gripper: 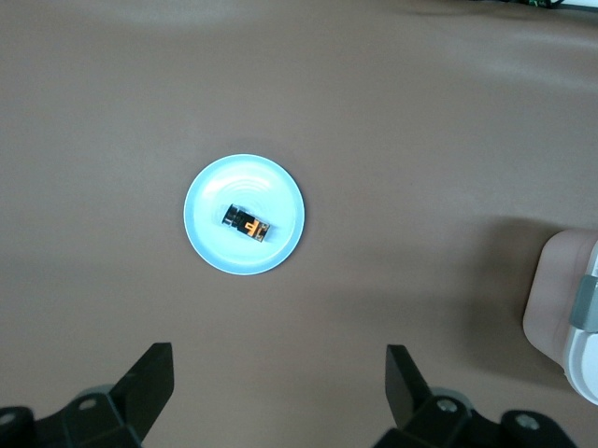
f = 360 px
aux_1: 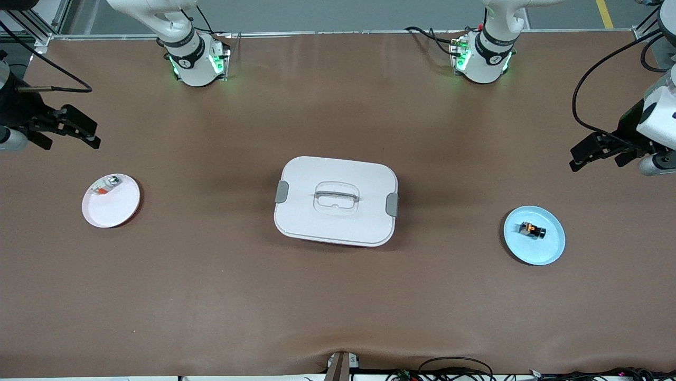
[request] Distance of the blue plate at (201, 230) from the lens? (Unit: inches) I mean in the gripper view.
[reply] 22.6 in
